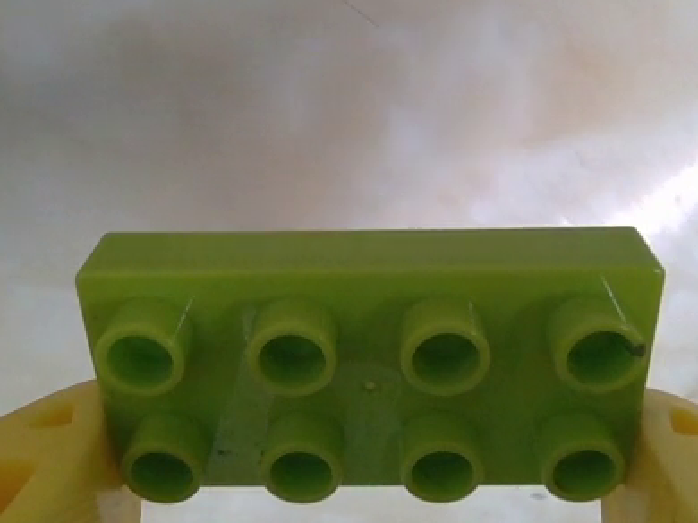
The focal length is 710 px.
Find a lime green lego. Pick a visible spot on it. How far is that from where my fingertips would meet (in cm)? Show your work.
Where the fingertips would meet: pixel (373, 429), depth ≈ 9.4 cm
Lime green lego: pixel (301, 364), depth ≈ 7.7 cm
Ahead = object depth - fingertip depth = 7.7 - 9.4 = -1.7 cm
Right of the fingertips ≈ -0.8 cm
Down from the fingertips ≈ -1.3 cm
Straight-line distance = √(ahead² + right² + down²) = √((-1.7)² + (-0.8)² + (-1.3)²) = 2.3 cm
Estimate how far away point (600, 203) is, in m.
0.16
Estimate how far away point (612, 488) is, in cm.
7.8
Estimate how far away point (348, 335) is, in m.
0.08
